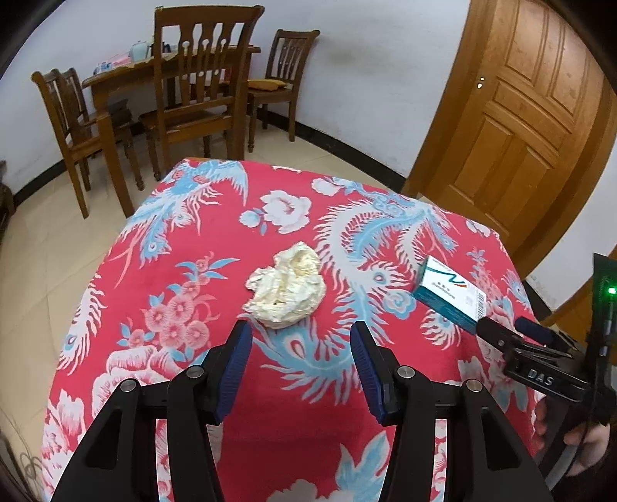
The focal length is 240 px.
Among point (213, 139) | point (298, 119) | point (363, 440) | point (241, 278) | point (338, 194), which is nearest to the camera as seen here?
point (363, 440)

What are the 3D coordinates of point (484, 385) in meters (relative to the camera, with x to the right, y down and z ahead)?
(0.180, 0.119, 0.161)

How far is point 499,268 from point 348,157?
147.9cm

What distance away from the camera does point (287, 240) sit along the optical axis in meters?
0.235

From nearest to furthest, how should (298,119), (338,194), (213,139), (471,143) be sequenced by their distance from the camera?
(338,194) < (471,143) < (213,139) < (298,119)

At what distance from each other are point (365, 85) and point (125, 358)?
163.6 centimetres

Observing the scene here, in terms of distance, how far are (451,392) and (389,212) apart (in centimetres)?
27.0

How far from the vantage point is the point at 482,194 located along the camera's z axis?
114.4 cm

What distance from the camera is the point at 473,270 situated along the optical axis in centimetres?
26.1

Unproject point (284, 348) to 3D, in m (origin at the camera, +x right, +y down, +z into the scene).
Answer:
(-0.014, 0.061, 0.167)

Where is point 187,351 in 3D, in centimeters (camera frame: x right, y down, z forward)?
(-8.4, 6.4, 15.1)

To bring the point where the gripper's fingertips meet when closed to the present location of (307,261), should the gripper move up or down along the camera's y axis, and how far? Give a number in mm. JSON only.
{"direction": "up", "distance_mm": 37}

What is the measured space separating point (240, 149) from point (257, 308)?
133.3 cm

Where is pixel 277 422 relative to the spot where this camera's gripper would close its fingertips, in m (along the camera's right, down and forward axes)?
(-0.017, 0.070, 0.002)

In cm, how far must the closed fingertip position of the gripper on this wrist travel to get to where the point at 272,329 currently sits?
5.2

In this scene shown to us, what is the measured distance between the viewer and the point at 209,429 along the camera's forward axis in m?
0.120

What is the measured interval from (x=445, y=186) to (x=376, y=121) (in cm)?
62.0

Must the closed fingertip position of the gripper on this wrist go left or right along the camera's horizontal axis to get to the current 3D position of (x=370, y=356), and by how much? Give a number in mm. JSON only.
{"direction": "right", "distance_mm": 27}

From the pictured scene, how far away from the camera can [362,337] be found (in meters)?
0.102

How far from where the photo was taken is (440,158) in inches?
47.86

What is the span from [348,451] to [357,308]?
0.387 feet

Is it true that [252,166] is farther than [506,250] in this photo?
No

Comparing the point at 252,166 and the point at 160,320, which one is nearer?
the point at 160,320

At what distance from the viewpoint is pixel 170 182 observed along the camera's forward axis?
26.4cm

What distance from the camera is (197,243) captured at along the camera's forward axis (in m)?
0.215

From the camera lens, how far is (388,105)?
1.129 meters

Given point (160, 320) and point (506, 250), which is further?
point (506, 250)
